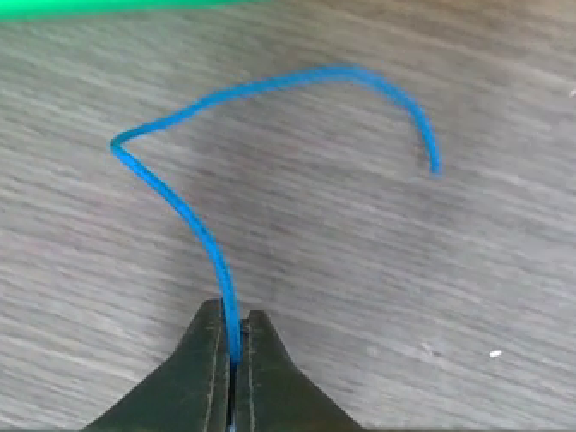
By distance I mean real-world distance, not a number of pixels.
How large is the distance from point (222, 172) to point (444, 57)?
58 mm

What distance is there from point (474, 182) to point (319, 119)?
3.9 centimetres

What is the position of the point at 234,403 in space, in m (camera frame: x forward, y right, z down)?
(0.101, -0.008, 0.029)

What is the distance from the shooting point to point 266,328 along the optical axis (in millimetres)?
127

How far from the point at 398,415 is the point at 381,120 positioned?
0.238 feet

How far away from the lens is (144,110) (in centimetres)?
15.9

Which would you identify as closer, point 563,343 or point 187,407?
point 187,407

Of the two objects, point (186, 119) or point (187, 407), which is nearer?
point (187, 407)

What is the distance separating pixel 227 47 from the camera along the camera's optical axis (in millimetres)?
158

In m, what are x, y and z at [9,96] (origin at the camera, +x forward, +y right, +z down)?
(0.158, -0.067, -0.029)

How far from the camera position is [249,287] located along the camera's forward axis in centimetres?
16.3

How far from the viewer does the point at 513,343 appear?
166 mm

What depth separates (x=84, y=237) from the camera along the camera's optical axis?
16.1cm

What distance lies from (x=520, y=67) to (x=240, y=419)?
111 mm

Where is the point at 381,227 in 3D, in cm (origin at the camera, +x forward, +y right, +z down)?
(16.3, 2.2, 0.3)

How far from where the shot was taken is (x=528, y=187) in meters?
0.16

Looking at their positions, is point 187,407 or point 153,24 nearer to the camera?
point 187,407

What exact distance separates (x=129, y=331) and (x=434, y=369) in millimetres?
76

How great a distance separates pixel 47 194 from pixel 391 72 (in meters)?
0.09

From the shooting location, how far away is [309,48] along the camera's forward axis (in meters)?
0.16

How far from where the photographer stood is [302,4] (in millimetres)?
157
